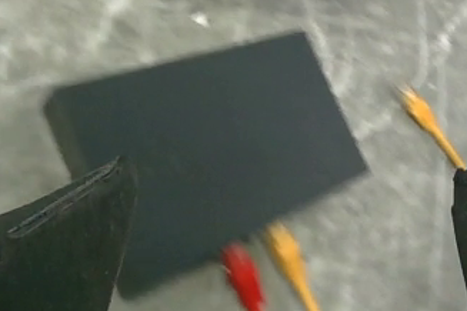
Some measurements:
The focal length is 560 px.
- Nudging the flat matte-black network switch sideways with fingers on its right side in the camera's view: away from the gripper or toward the gripper?
= away from the gripper
- Which direction, right or left, do you sweep the flat matte-black network switch to get it closer to the gripper, as the camera sees it?
= right
- Would denying that the loose orange plug located at x=414, y=106 is to the left of the red plug located at x=239, y=268 be a mistake?
= no
- Picture this frame reflected across its vertical center line. On which side of the loose orange plug located at x=414, y=106, right or left, does the red plug located at x=239, y=268 land?
= right
- A rope from the camera is just long enough to reach the loose orange plug located at x=414, y=106. Would it reach the flat matte-black network switch too?
= yes
